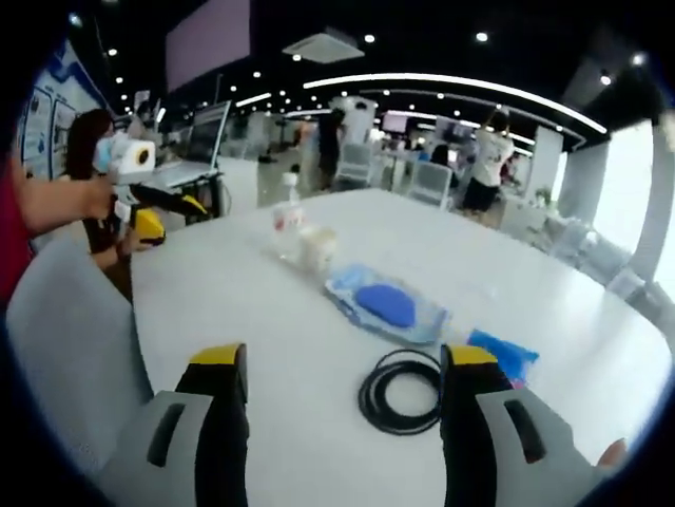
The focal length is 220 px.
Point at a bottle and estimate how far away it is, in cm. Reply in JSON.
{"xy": [287, 211], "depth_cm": 42.3}
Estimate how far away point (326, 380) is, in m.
0.234
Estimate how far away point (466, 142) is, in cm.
267.0
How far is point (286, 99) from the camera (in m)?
4.421
